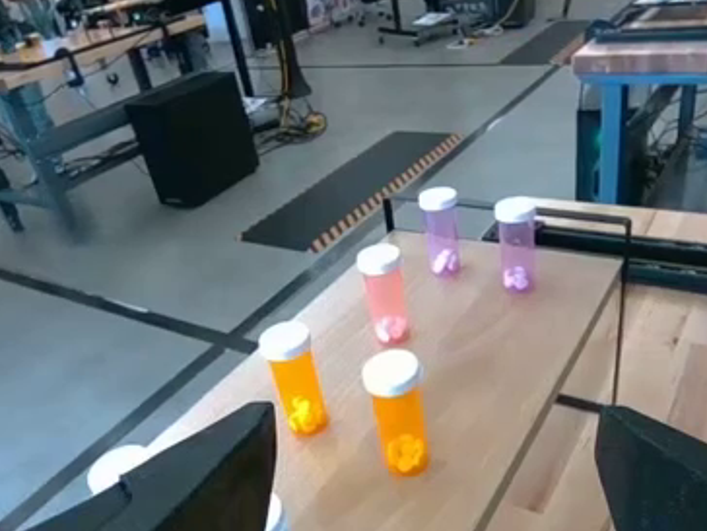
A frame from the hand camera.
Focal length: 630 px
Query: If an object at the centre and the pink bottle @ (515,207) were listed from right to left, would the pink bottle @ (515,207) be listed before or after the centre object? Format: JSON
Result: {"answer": "before"}
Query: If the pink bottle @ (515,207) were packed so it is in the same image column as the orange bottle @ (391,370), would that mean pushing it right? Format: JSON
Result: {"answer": "no"}
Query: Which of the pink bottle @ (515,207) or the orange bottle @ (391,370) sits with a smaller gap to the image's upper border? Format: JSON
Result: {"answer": "the pink bottle"}
